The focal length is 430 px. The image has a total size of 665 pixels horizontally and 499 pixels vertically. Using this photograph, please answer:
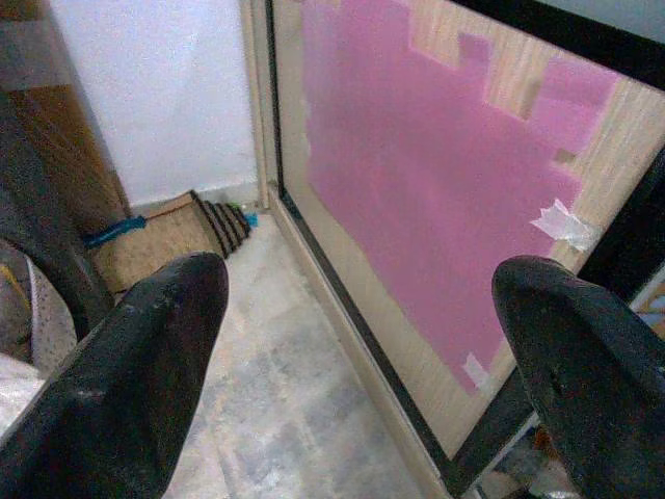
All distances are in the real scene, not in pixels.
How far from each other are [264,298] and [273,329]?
0.08 metres

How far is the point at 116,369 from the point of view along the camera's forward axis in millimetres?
57

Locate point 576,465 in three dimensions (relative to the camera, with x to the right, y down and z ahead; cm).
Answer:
(4.0, 3.6, 7.0)

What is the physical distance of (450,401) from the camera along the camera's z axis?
0.57m

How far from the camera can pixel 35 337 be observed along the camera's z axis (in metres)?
0.57

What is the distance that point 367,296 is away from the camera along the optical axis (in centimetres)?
75.5

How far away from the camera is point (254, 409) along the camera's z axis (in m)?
0.80

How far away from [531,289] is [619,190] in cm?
24.9

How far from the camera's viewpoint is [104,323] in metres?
0.07

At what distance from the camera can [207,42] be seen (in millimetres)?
894

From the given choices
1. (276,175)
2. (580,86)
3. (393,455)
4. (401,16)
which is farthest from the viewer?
(276,175)

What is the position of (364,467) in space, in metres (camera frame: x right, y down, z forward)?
(0.050, 0.385, 0.743)

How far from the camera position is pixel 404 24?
1.423 feet

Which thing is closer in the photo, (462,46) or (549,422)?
(549,422)

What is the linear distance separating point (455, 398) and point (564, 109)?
1.286 feet

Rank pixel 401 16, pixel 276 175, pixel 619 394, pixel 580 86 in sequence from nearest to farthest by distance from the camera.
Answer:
pixel 619 394 < pixel 580 86 < pixel 401 16 < pixel 276 175

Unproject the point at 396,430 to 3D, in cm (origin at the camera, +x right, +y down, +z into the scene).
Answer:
(10.7, 32.4, 75.2)

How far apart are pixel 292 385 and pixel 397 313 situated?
1.004 ft

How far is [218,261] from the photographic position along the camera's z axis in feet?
0.32

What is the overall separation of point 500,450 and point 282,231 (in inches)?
29.63

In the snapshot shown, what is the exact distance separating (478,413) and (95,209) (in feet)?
3.02

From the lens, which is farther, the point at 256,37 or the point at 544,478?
the point at 256,37

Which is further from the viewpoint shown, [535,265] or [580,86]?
[580,86]
